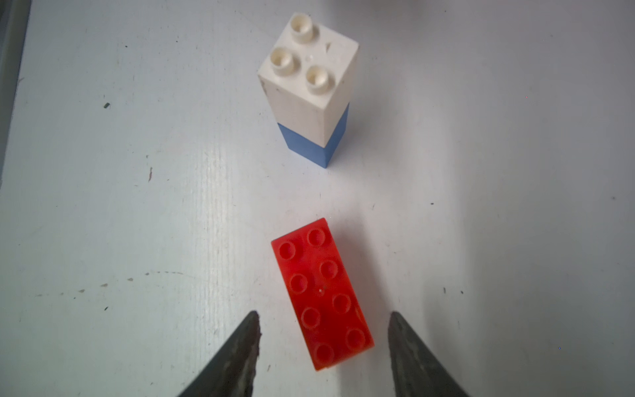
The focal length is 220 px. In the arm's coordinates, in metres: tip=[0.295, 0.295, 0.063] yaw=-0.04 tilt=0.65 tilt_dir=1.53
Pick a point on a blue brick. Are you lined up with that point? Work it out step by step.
Blue brick: pixel (318, 153)
Where the gripper would land if lowered straight down: (319, 315)
Error right in the picture ≈ 0.000 m
Error up in the picture ≈ 0.083 m
Picture right, in the arm's axes = (cos(yaw), sin(yaw)) = (cos(-0.04), sin(-0.04)) = (0.999, -0.040)
Picture up, in the arm's axes = (-sin(yaw), cos(yaw)) = (0.040, 0.999)
Move = error right × picture right + error up × picture up = 0.000 × (0.999, -0.040) + 0.083 × (0.040, 0.999) = (0.003, 0.083) m
Goal = tip + move = (0.295, 0.295) + (0.003, 0.083) = (0.298, 0.378) m
Length of the move = √(0.003² + 0.083²) = 0.083 m
Lined up (within 0.02 m)? 0.083 ≥ 0.02, so no
